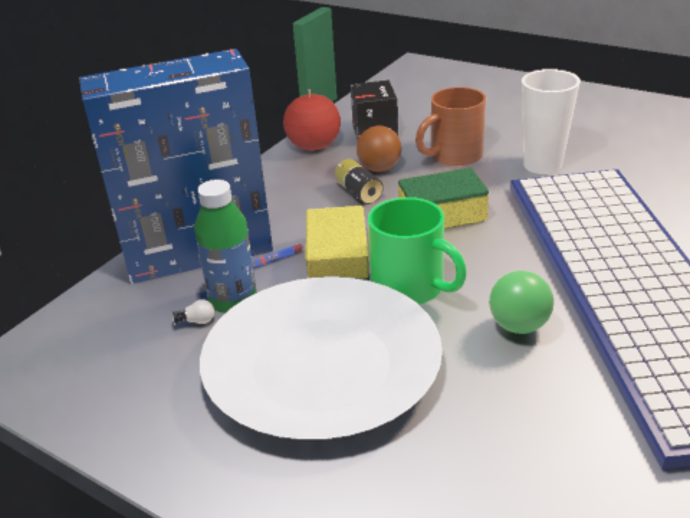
* **the battery seen at 358,182 range from camera:** 38.0 inches
* **the bottle seen at 223,248 distance from the keyboard seen at 663,328:** 16.1 inches
* **depth to the bottle seen at 223,248:** 30.4 inches
* **the keyboard seen at 663,328 camera range:** 29.1 inches
* **depth to the point at 502,115:** 45.3 inches
* **true distance the sponge seen at 337,243 to the battery seen at 358,182:** 5.7 inches
* **estimated depth of the sponge seen at 337,243:** 33.2 inches
* **the point at 380,261 to the point at 268,337 straight line:** 5.2 inches
